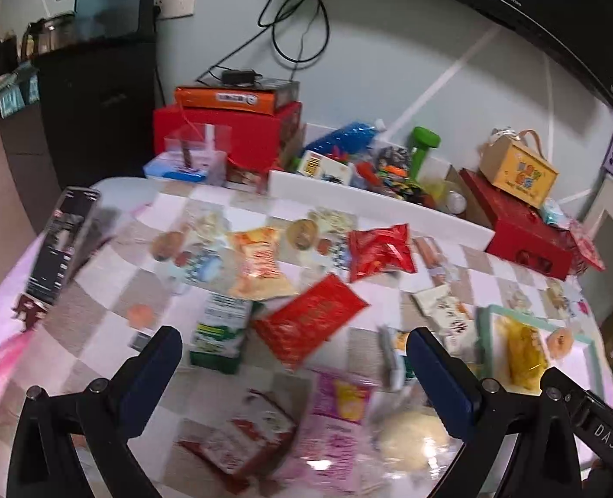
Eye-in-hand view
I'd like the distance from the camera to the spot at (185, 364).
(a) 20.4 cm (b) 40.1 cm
a

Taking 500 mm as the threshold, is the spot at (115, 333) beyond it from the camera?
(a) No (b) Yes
a

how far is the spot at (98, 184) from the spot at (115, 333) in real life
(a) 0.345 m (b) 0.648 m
a

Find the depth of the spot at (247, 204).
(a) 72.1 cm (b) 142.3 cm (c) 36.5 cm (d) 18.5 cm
c

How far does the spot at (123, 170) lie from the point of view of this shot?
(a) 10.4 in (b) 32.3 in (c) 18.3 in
c

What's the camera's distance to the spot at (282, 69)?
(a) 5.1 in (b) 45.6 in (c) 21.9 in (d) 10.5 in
c

